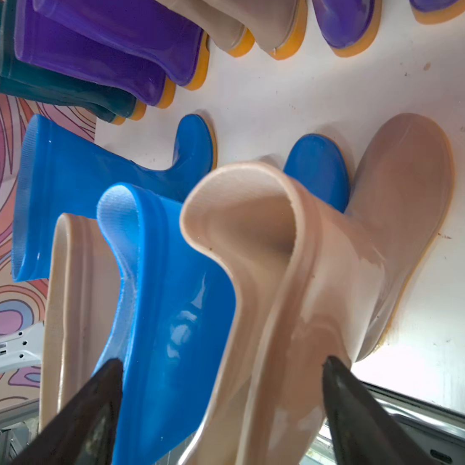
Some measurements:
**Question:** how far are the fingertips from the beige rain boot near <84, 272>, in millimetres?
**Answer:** 161

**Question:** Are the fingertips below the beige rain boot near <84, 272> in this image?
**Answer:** yes

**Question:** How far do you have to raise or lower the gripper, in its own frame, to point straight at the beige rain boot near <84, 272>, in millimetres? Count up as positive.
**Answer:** -47

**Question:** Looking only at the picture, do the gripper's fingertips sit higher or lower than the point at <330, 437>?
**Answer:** higher

